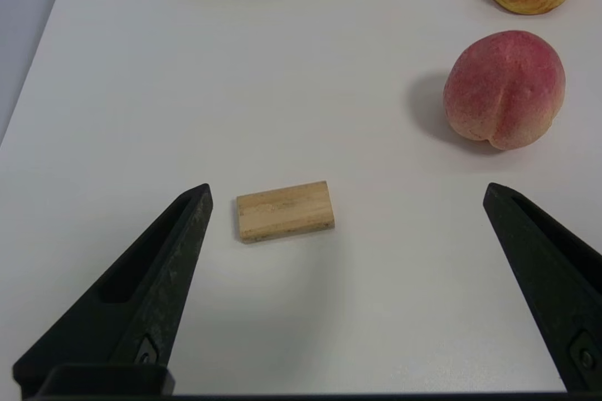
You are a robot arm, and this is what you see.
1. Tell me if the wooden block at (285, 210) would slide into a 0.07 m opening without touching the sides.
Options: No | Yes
Yes
